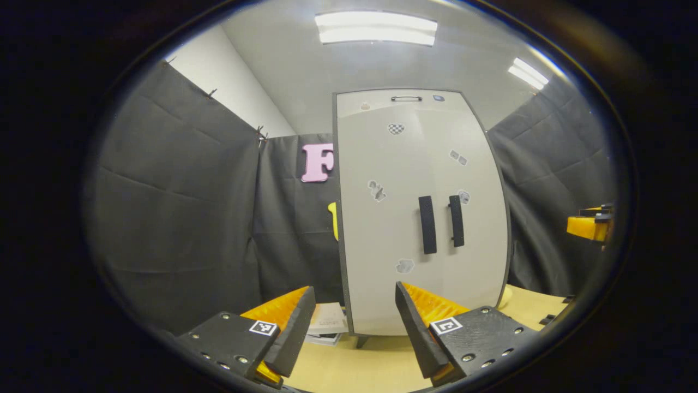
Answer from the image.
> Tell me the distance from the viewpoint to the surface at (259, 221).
The surface at (259, 221) sits about 537 mm away.
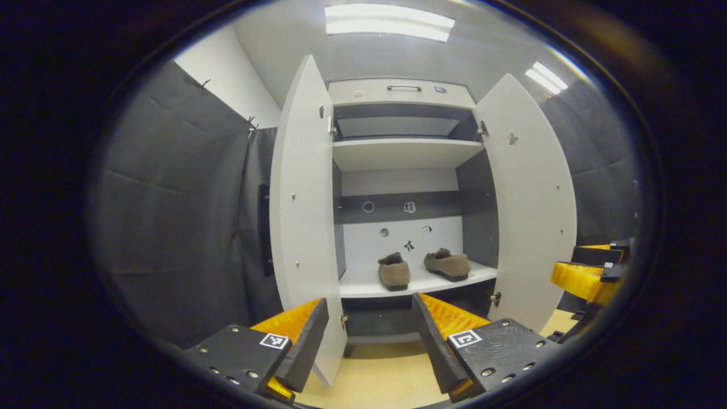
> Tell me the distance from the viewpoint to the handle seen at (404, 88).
The handle seen at (404, 88) sits about 522 mm away.
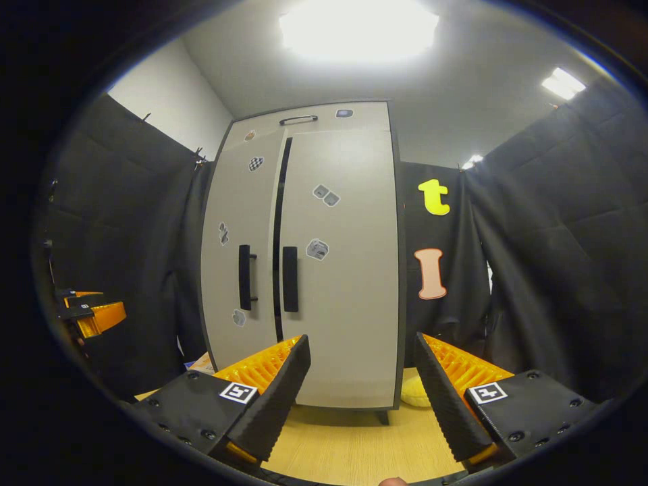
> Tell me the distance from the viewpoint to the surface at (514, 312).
The surface at (514, 312) sits about 640 mm away.
